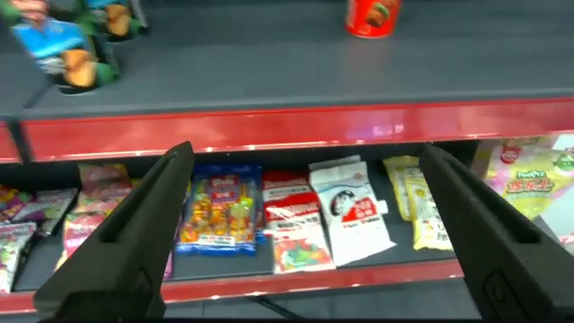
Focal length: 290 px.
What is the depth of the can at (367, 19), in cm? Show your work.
Physical span ≈ 6.6 cm
Opposite edges: (346, 19), (396, 19)
Span in the image = 396 - 346 = 50 px
Depth = focal length · physical span / span in the image = 290 · 6.6 / 50 = 38.3 cm
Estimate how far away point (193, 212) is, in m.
0.65
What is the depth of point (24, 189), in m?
0.74
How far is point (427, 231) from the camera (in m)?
0.63
